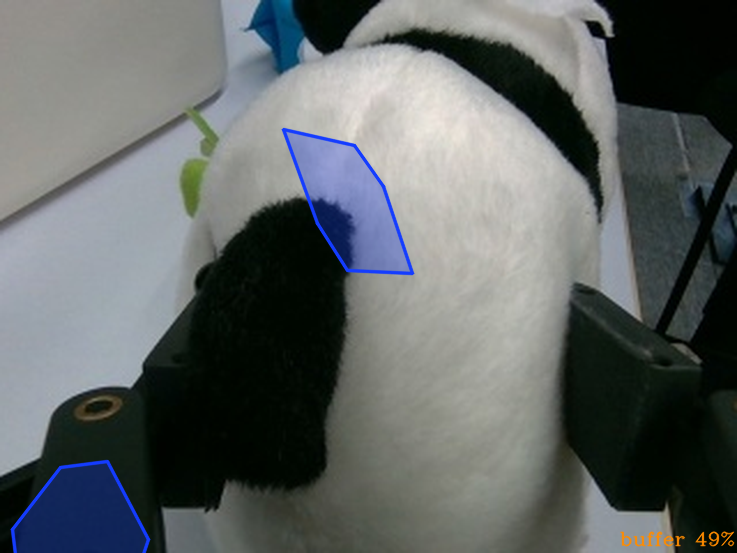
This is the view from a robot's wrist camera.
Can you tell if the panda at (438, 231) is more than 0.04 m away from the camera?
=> yes
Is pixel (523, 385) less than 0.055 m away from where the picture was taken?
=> no
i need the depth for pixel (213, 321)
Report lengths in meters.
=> 0.073 m
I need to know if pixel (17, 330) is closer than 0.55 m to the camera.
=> yes
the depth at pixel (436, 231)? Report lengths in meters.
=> 0.077 m
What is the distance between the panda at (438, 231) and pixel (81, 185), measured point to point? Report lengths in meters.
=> 0.286 m
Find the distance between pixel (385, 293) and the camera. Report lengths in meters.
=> 0.076 m
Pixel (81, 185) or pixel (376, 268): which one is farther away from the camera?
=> pixel (81, 185)
